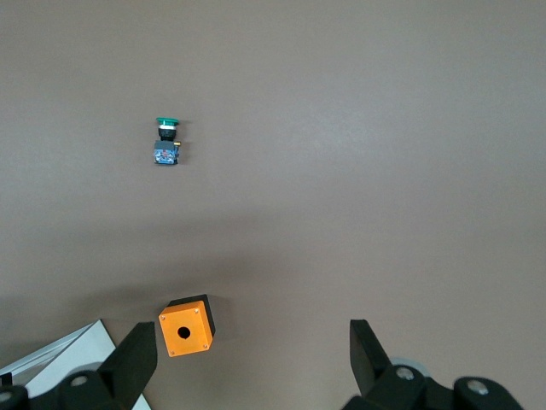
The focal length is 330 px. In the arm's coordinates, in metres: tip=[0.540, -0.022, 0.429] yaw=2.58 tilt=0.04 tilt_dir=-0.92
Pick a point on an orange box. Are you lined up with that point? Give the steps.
Orange box: pixel (186, 322)
Going straight down, the gripper lands at: (276, 215)
Offset right in the image ≈ -0.154 m
Offset up in the image ≈ -0.176 m
Image right, in the arm's axes = (cos(yaw), sin(yaw)) = (cos(2.58), sin(2.58)) = (-0.846, 0.533)
Image up, in the arm's axes = (-sin(yaw), cos(yaw)) = (-0.533, -0.846)
Move = offset right × image right + offset up × image up = -0.154 × (-0.846, 0.533) + (-0.176) × (-0.533, -0.846) = (0.224, 0.067) m
New position = tip + move = (0.540, -0.022) + (0.224, 0.067) = (0.764, 0.045) m
Length of the move = √(0.224² + 0.067²) = 0.234 m
Lined up (within 0.02 m)? 0.234 ≥ 0.02, so no
